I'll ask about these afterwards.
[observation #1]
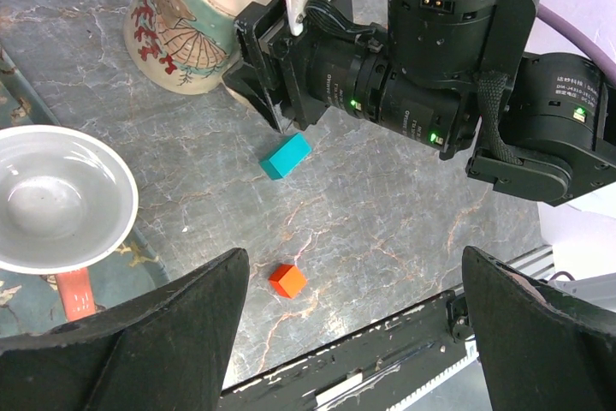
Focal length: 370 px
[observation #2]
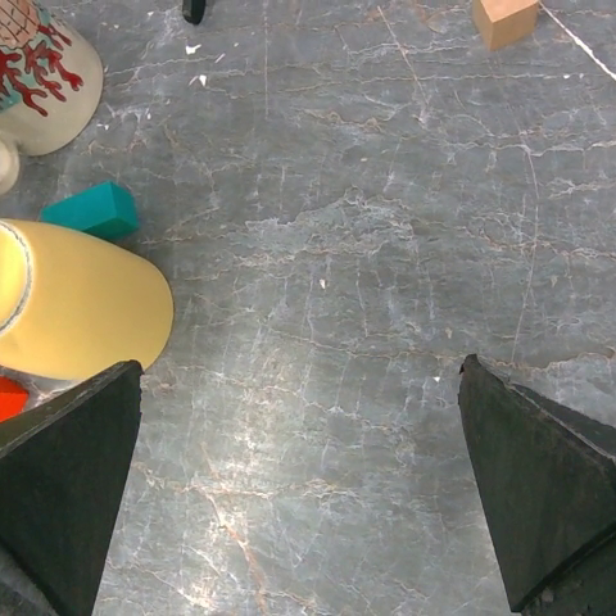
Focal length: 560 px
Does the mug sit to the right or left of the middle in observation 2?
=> Left.
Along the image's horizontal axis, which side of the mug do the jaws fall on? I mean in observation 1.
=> Right.
